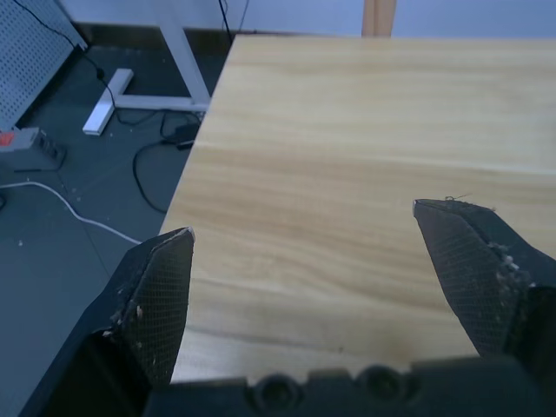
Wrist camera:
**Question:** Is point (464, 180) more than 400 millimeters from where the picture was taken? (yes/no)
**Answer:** no

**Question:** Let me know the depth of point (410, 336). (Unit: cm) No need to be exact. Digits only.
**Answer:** 15

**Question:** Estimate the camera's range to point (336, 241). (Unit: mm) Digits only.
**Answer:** 177

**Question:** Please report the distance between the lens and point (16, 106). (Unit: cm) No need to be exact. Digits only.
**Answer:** 113

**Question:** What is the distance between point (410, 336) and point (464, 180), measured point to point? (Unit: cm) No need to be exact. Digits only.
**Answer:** 9

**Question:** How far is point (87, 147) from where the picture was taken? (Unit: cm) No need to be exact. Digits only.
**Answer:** 110

